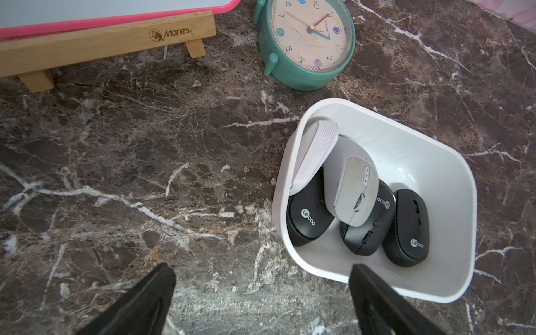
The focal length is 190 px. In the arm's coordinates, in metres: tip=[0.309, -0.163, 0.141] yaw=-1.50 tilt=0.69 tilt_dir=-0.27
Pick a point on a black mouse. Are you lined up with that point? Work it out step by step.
Black mouse: at (363, 237)
Spot straight below the gripper: (232, 234)
Error right in the picture: about 0.157 m
Error up in the picture: about -0.006 m
Picture right, in the arm's axes = (cos(yaw), sin(yaw)) = (cos(-1.50), sin(-1.50)) = (0.071, -0.997)
Picture up, in the arm's axes = (-sin(yaw), cos(yaw)) = (0.997, 0.071)
Move = error right * picture right + error up * picture up = 0.157 * (0.071, -0.997) + (-0.006) * (0.997, 0.071) = (0.005, -0.157) m
Goal = tip + move = (0.309, -0.163) + (0.005, -0.157) = (0.314, -0.320) m
Length of the move = sqrt(0.005^2 + (-0.157)^2) = 0.157 m
Lined up (within 0.02 m)? 0.157 >= 0.02, so no
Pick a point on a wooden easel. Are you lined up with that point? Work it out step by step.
Wooden easel: at (114, 37)
Spot straight below the gripper: (232, 234)
Error right in the picture: about -0.110 m
Error up in the picture: about 0.161 m
Picture right, in the arm's axes = (cos(yaw), sin(yaw)) = (cos(-1.50), sin(-1.50)) = (0.071, -0.997)
Picture up, in the arm's axes = (-sin(yaw), cos(yaw)) = (0.997, 0.071)
Move = error right * picture right + error up * picture up = -0.110 * (0.071, -0.997) + 0.161 * (0.997, 0.071) = (0.153, 0.121) m
Goal = tip + move = (0.309, -0.163) + (0.153, 0.121) = (0.462, -0.042) m
Length of the move = sqrt(0.153^2 + 0.121^2) = 0.195 m
Lined up (within 0.02 m)? 0.195 >= 0.02, so no
